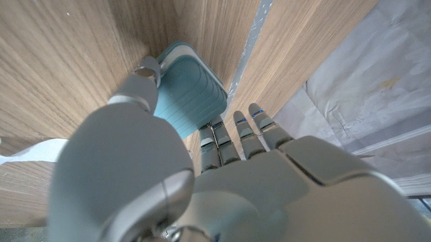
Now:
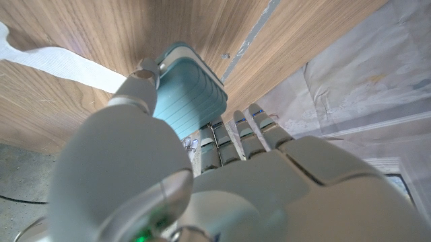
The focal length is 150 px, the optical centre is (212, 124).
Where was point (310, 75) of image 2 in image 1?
[313, 92]
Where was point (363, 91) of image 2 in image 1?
[378, 98]
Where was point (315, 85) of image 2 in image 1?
[322, 101]
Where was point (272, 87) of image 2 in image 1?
[277, 111]
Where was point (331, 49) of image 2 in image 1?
[328, 63]
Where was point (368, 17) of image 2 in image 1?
[357, 26]
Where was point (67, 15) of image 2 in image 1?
[51, 113]
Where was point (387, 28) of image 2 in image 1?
[382, 32]
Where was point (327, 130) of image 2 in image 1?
[351, 148]
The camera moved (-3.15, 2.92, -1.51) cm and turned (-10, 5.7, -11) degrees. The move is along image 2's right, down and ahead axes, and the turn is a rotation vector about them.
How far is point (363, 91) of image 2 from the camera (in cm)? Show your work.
Same point in image 1: (378, 98)
Lens distortion: small
With the camera's turn undone = (378, 98) rotated by (10, -5.7, 11) degrees = (356, 103)
Parallax in y = 103 - 91 = 12 px
Pixels from centre = 103 - 124 = -21 px
Depth = (focal length · move down - pixels from centre · move ahead) / parallax = (150 · 2.92 - (-21) · (-1.51)) / 12 = (438 - 31.71) / 12 = 406.29 / 12 = 33.9 cm
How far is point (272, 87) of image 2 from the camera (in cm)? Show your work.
Same point in image 1: (277, 111)
Lens distortion: small
With the camera's turn undone = (277, 111) rotated by (10, -5.7, 11) degrees = (265, 96)
Parallax in y = 96 - 87 = 9 px, too small to triangulate
Depth by eye ≈ 54.5 cm
